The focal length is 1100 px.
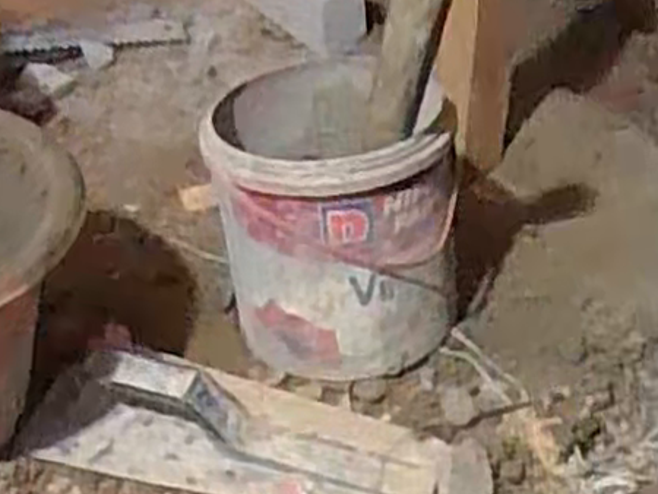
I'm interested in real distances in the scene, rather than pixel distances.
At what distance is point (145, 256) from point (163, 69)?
15.60 inches

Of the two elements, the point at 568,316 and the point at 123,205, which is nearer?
the point at 568,316

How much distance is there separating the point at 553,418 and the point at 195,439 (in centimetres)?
25.4

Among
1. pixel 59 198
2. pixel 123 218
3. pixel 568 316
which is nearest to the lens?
pixel 59 198

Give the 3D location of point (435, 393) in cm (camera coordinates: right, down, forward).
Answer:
(8.0, 11.0, 83.1)

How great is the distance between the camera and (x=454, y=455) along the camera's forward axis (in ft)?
2.49

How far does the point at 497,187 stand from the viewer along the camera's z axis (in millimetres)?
1106

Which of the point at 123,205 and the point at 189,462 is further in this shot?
the point at 123,205

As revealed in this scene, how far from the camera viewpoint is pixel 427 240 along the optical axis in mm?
798

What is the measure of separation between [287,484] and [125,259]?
13.69 inches

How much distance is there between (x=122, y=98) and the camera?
1295 mm

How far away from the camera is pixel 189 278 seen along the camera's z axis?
1010mm

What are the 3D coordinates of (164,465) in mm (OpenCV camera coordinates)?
(-115, 152, 772)

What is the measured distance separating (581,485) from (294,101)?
38.7 centimetres

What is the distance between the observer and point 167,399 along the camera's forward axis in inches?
30.83

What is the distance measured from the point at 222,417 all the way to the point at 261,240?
0.419 ft

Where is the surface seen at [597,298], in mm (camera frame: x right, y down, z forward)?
(217, 42, 891)

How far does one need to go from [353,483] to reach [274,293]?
0.15m

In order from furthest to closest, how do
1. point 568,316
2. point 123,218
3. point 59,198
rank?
point 123,218
point 568,316
point 59,198

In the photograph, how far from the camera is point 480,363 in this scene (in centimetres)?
83.7

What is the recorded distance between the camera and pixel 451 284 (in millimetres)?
842

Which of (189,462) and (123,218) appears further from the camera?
(123,218)

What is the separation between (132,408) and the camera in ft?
2.64
